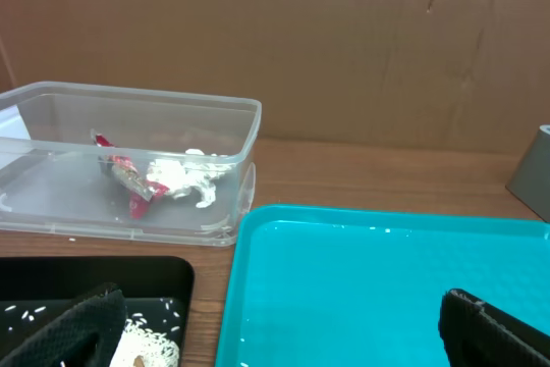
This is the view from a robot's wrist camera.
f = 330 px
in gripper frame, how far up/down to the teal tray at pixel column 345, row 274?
154 mm down
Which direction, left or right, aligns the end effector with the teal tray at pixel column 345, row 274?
right
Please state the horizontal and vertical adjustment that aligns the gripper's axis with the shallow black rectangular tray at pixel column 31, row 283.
206 mm left, 119 mm down
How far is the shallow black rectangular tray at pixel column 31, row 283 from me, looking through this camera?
268 mm
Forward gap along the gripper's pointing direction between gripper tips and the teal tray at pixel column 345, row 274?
186 mm
